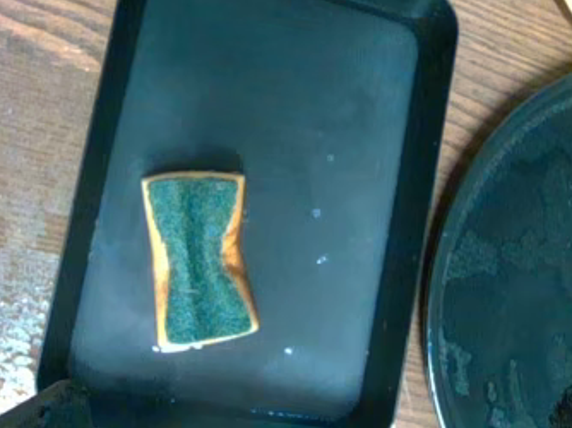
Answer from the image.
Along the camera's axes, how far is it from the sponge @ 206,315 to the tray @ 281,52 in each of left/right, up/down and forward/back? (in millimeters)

right: 36 mm, up: 152 mm, forward: 44 mm

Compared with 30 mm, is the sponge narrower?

no

